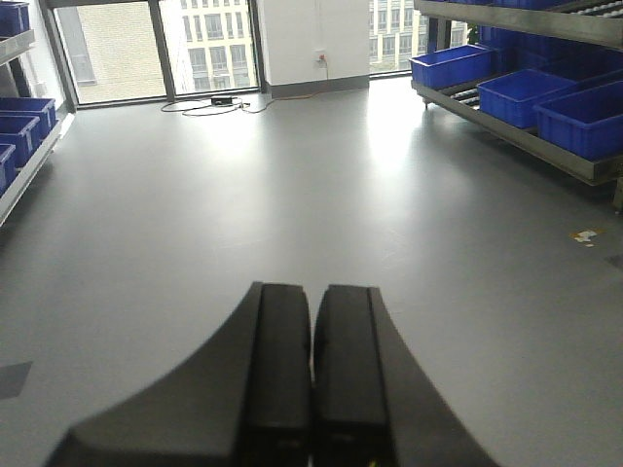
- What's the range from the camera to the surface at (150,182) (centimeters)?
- approximately 261 centimeters
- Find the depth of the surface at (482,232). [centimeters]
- approximately 188 centimeters
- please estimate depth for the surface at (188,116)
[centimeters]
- approximately 384 centimeters
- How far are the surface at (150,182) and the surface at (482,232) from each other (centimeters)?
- approximately 170 centimeters
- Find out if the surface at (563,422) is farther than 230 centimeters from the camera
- no
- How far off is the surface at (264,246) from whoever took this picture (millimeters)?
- approximately 1895 millimeters
